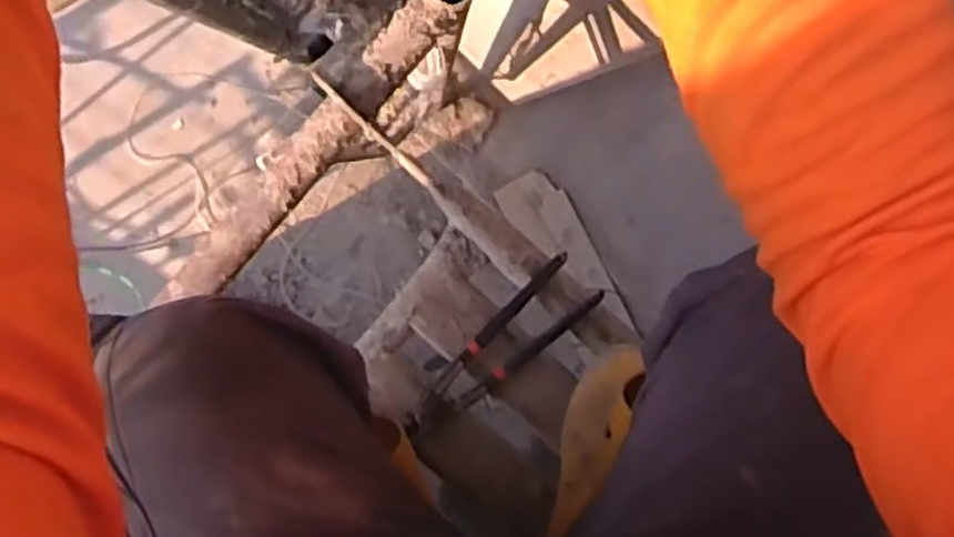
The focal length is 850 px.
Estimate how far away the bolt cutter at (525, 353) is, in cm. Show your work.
Edges: (406, 430), (603, 290)
Physical size across the line of sight ≈ 22.6 cm
Apparent size = √((603 − 406)² + (430 − 290)²) = 242 px
Depth = focal length × physical size ÷ apparent size = 850 × 22.6 ÷ 242 = 79.4 cm
